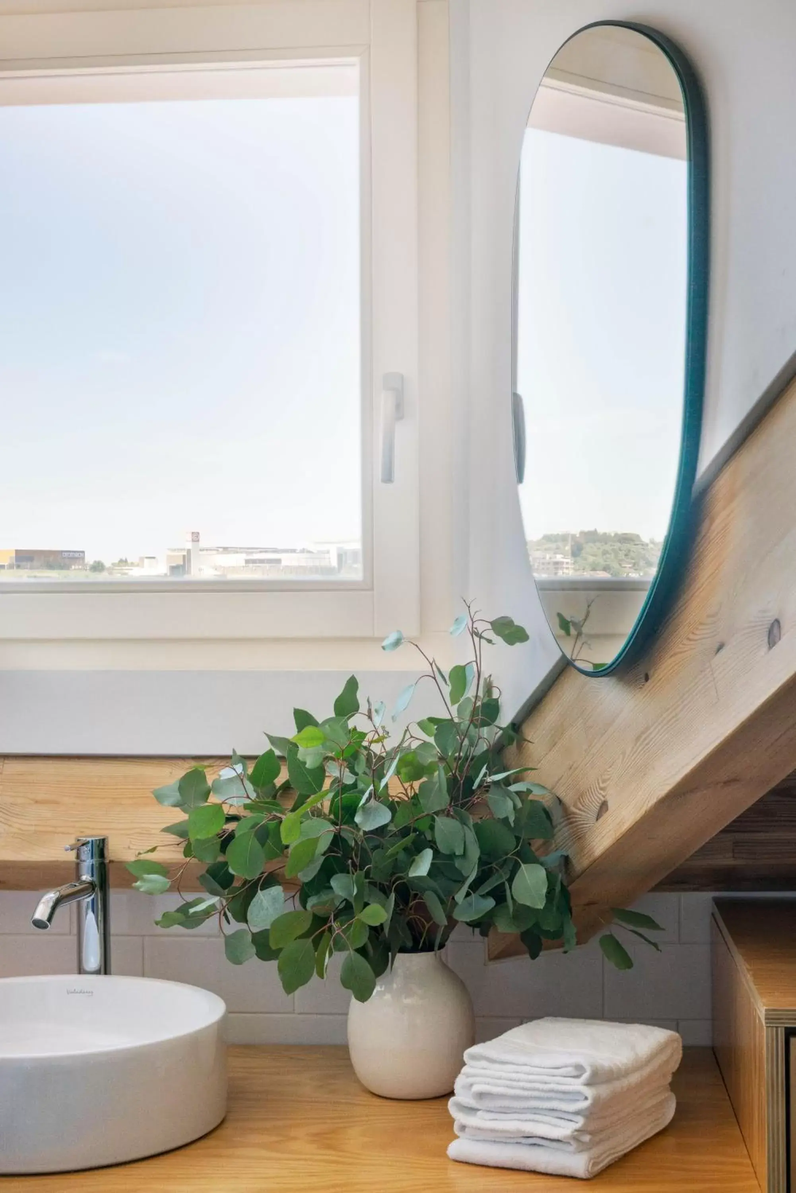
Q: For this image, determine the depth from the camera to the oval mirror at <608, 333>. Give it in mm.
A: It's 2079 mm away.
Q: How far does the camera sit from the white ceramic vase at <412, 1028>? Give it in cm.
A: Around 235.1 cm.
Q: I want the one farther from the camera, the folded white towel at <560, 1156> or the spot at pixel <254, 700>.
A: That would be the spot at pixel <254, 700>.
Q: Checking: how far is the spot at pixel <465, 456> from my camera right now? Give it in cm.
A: 280.9 cm.
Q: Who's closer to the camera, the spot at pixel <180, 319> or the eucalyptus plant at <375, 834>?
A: the eucalyptus plant at <375, 834>
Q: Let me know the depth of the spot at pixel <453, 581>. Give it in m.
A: It's roughly 2.840 m from the lens.
